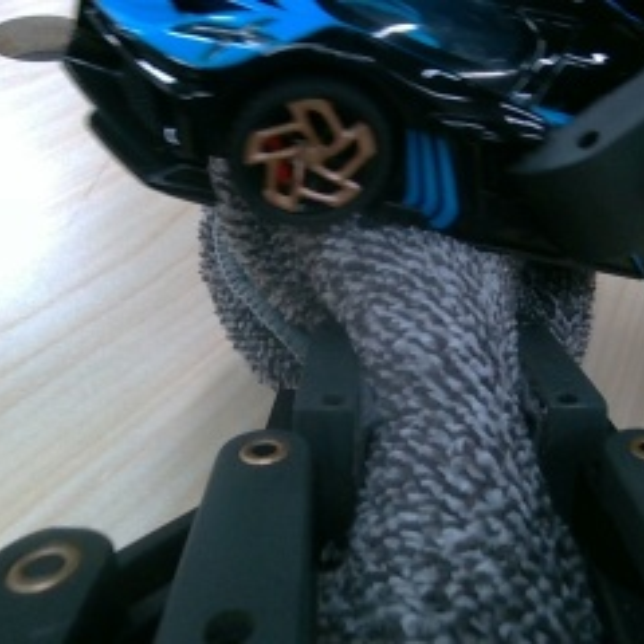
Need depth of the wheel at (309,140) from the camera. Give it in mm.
79

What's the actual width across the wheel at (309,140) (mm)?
22

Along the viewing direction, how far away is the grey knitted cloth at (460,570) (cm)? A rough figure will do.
5

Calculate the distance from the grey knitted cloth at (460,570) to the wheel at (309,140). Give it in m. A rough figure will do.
0.06

